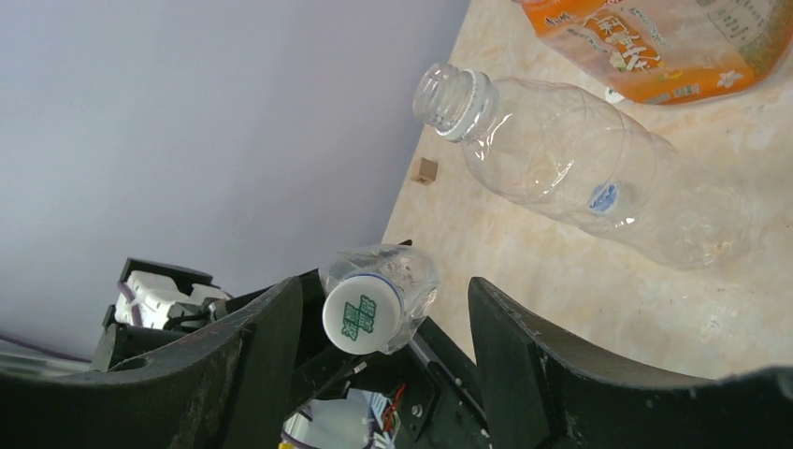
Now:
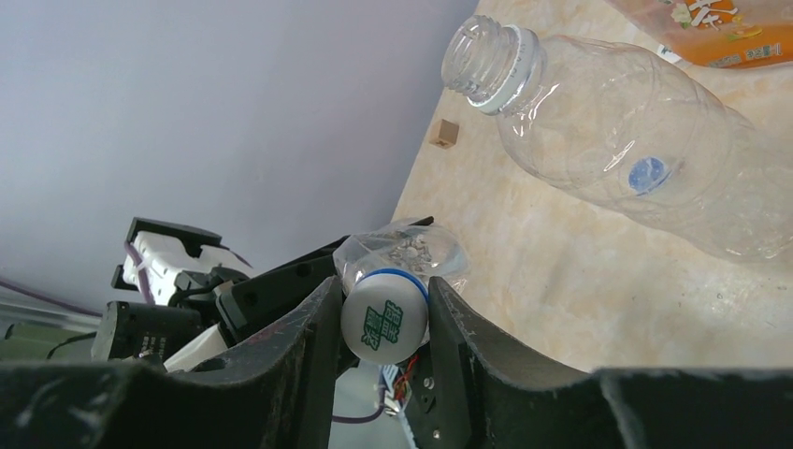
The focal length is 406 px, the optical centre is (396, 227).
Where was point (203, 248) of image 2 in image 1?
[194, 286]
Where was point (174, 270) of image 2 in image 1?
[167, 303]
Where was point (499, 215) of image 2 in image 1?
[478, 244]
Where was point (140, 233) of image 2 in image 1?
[134, 272]
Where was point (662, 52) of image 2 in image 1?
[609, 93]
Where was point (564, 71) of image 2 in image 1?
[513, 105]
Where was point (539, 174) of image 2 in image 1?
[499, 192]
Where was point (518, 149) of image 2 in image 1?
[481, 171]
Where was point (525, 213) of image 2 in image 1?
[500, 240]
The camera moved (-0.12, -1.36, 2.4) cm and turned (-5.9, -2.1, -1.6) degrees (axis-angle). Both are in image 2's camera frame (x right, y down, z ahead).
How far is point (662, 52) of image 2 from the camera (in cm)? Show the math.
Match in image 1: (609, 93)
Lens distortion: small
Without the rotation = (609, 93) rotated by (5.9, 2.1, 1.6) degrees = (642, 48)
Shift in x = 642 - 662 = -20 px
Pixels from centre = 642 - 396 = 246 px
Depth = (focal length * move right - pixels from centre * move ahead) / shift = (406 * (-0.12) - 246 * 2.4) / (-20) = (-48.72 - 590.4) / (-20) = -639.12 / (-20) = 32.0 cm
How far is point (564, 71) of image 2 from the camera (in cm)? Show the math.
Match in image 1: (513, 105)
Lens distortion: small
Without the rotation = (513, 105) rotated by (5.9, 2.1, 1.6) degrees = (538, 60)
Shift in x = 538 - 564 = -26 px
Pixels from centre = 538 - 396 = 142 px
Depth = (focal length * move right - pixels from centre * move ahead) / shift = (406 * (-0.12) - 142 * 2.4) / (-26) = (-48.72 - 340.8) / (-26) = -389.52 / (-26) = 15.0 cm
